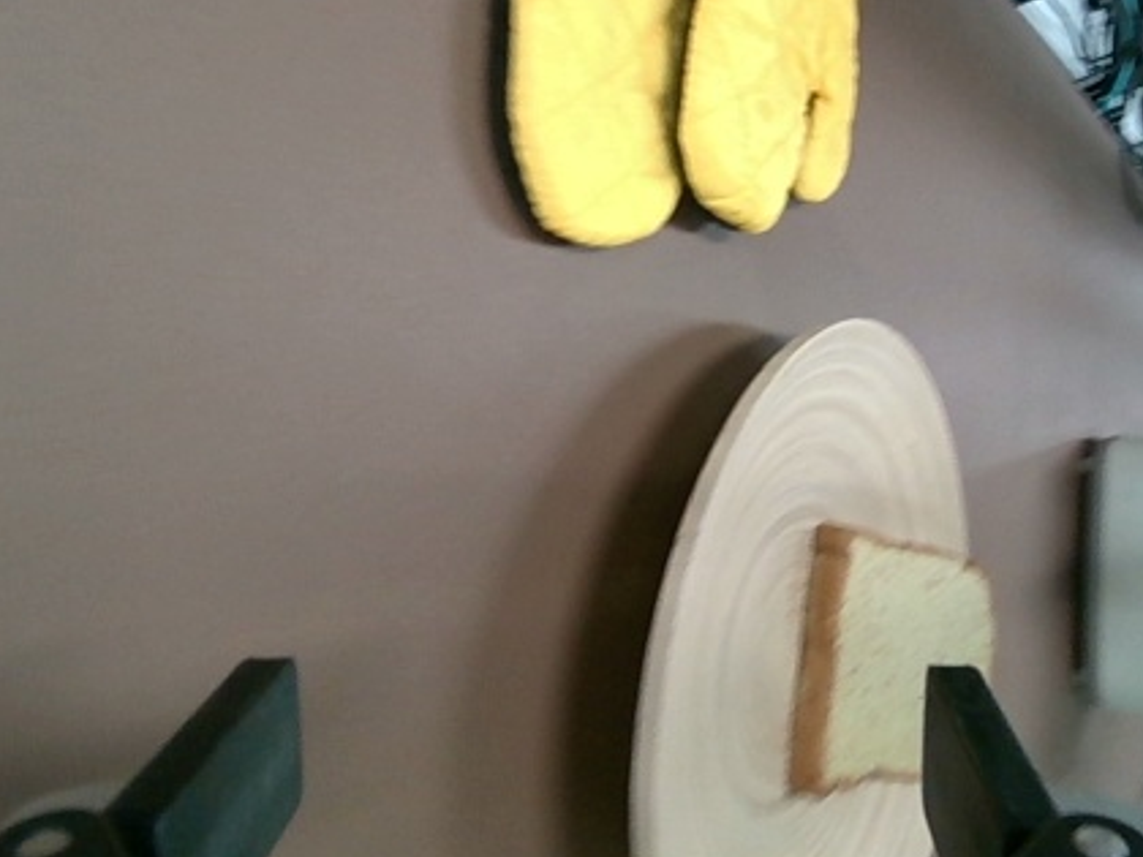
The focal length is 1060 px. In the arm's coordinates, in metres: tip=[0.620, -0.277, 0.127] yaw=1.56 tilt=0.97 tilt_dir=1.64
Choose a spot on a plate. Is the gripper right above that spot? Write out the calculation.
Plate: pixel (730, 711)
Going straight down, the gripper lands at: (160, 559)
Offset right in the image ≈ 0.212 m
Offset up in the image ≈ -0.108 m
Image right, in the arm's axes = (cos(yaw), sin(yaw)) = (cos(1.56), sin(1.56)) = (0.011, 1.000)
Image up, in the arm's axes = (-sin(yaw), cos(yaw)) = (-1.000, 0.011)
Move = offset right · image right + offset up · image up = 0.212 · (0.011, 1.000) + (-0.108) · (-1.000, 0.011) = (0.110, 0.211) m
Goal = tip + move = (0.620, -0.277) + (0.110, 0.211) = (0.730, -0.066) m
Distance to move = √(0.110² + 0.211²) = 0.238 m
Lined up (within 0.02 m)? 0.238 ≥ 0.02, so no
